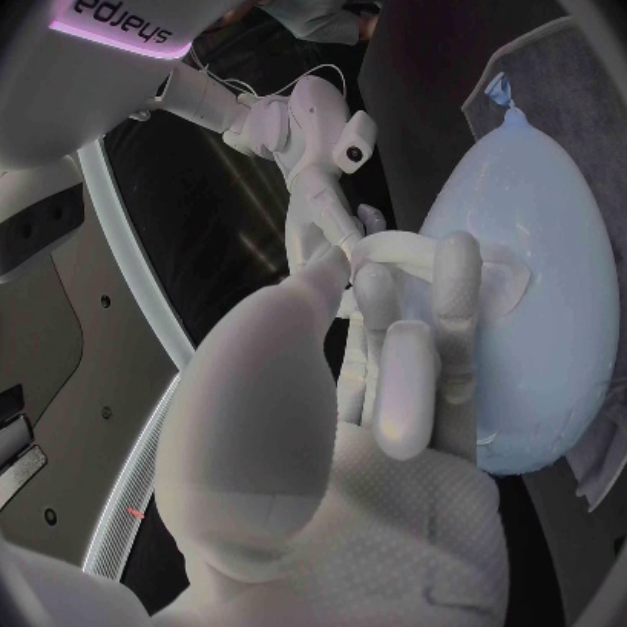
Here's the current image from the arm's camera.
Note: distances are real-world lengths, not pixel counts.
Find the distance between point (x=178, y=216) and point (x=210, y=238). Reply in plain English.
Point (x=210, y=238) lies at a distance from point (x=178, y=216) of about 24.9 centimeters.
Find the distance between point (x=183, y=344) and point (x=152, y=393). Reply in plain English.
Point (x=152, y=393) lies at a distance from point (x=183, y=344) of about 36.0 centimeters.
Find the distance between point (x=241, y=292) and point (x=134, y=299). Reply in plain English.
Point (x=134, y=299) lies at a distance from point (x=241, y=292) of about 70.7 centimeters.
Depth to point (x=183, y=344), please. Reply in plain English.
Looking through the camera, point (x=183, y=344) is about 128.9 centimeters away.
